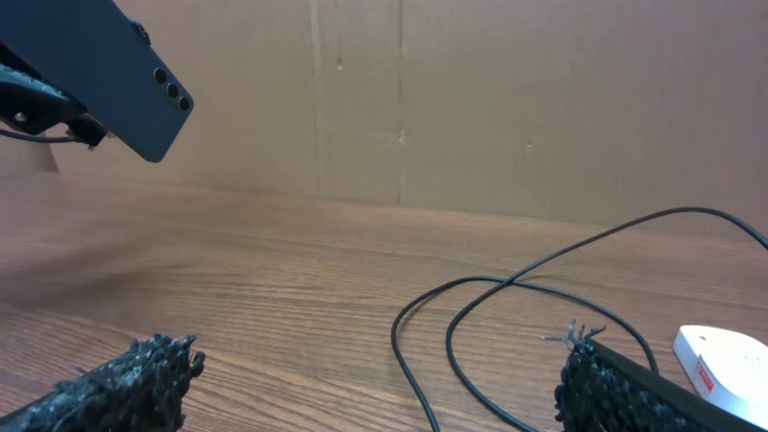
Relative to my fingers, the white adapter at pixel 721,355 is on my right.
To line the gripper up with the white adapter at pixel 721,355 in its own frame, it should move 27 centimeters right and 16 centimeters down.
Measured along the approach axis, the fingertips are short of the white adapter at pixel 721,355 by 16 centimeters.
